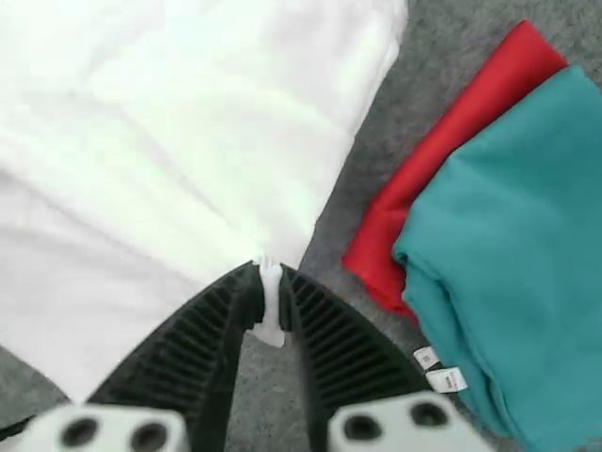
Q: Hey, which is nearer the camera, the spot at pixel column 414, row 344 or the red shirt at column 442, row 152?
A: red shirt at column 442, row 152
Q: Hey, which is nearer the camera, the spot at pixel column 124, row 261 or the spot at pixel column 598, row 85?
A: spot at pixel column 124, row 261
Q: Hey, which is nearer the camera, the white cloth at column 170, row 123 or the spot at pixel column 13, row 391?
A: white cloth at column 170, row 123
